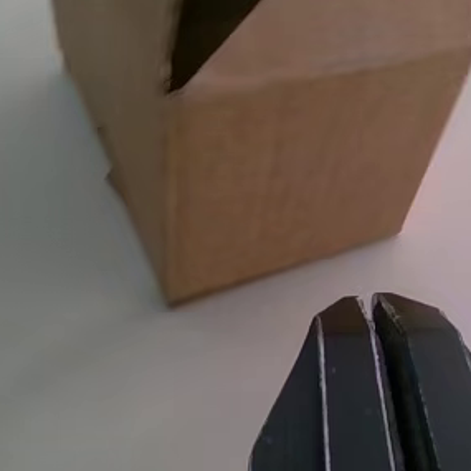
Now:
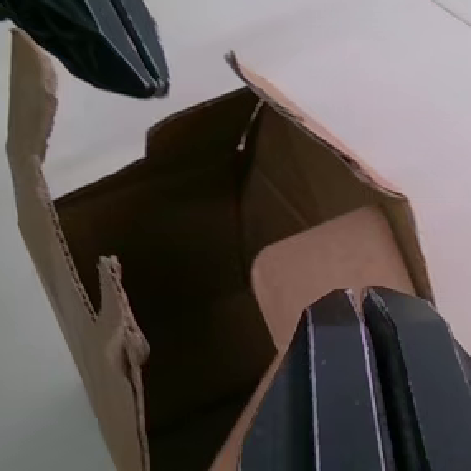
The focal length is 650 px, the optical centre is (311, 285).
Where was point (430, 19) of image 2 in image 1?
out of view
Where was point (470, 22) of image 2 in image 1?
out of view
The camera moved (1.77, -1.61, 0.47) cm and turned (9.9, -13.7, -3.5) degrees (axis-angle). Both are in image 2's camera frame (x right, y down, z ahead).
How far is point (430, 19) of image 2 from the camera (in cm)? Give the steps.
Match in image 1: out of view, so can't triangulate
Estimated depth ≈ 36.3 cm
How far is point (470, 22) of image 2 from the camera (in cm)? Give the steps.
Match in image 1: out of view, so can't triangulate
Estimated depth ≈ 36.0 cm
